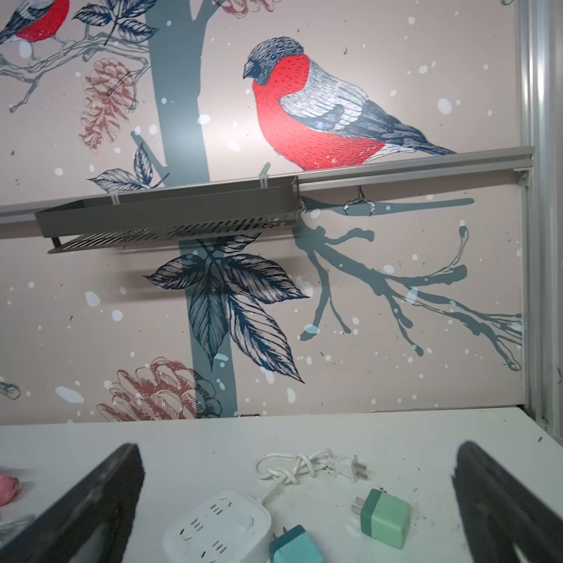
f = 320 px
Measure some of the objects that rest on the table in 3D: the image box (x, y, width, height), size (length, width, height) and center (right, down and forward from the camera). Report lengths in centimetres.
- green power adapter: [352, 488, 59, 61], [6.6, 3.7, 2.7], [10.9, 24.8, 35.5] cm

